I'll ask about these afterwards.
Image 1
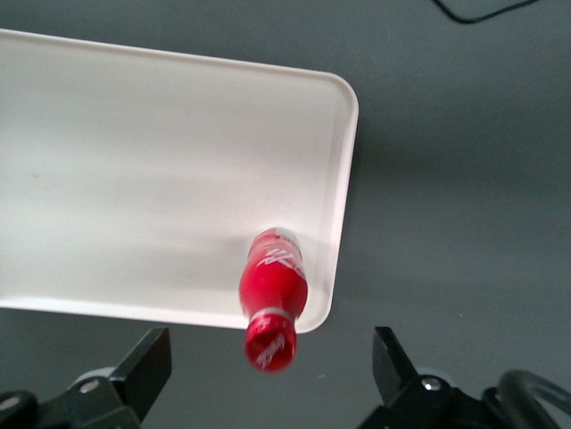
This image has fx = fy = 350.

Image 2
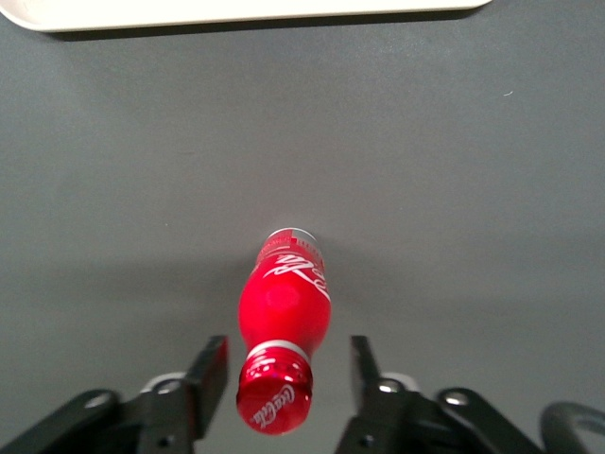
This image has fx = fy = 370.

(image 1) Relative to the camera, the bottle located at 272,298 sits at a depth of 19.3 cm.
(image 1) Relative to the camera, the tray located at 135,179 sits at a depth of 32.4 cm.
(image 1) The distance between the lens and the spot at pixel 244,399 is 37.8 cm.
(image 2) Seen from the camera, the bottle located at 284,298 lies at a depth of 16.4 cm.
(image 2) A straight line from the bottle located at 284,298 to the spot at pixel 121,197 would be 20.0 cm long.
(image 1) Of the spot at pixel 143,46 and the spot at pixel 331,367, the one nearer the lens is the spot at pixel 143,46.
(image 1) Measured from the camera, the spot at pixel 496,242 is 35.4 cm away.
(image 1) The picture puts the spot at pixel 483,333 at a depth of 37.5 cm.
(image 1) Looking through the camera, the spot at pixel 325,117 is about 32.0 cm away.
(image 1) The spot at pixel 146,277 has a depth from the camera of 34.3 cm.
